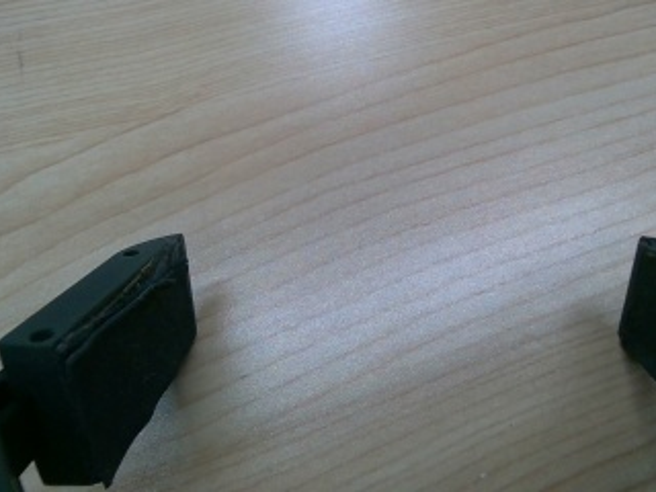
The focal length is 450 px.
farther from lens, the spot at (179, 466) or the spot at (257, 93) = spot at (257, 93)
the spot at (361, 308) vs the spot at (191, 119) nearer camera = spot at (361, 308)
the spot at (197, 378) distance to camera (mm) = 95
